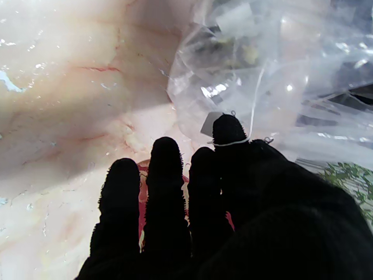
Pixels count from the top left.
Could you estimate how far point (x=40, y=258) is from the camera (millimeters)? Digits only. 230
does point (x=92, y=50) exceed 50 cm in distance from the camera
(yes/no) No.
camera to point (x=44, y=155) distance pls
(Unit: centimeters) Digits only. 20
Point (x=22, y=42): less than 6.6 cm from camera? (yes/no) No.
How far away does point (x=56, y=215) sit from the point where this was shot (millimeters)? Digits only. 226
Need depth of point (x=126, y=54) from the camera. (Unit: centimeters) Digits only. 22
